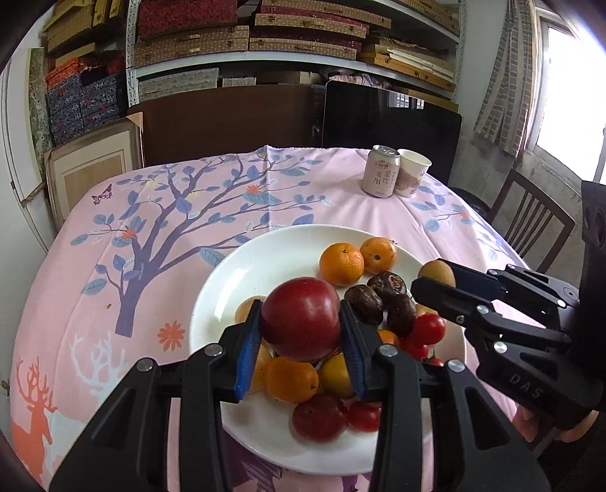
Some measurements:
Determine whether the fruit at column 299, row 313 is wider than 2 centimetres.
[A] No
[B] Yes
B
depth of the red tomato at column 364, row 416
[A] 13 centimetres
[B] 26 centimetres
A
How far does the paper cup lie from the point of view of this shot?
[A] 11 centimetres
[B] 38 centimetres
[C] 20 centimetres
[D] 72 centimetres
B
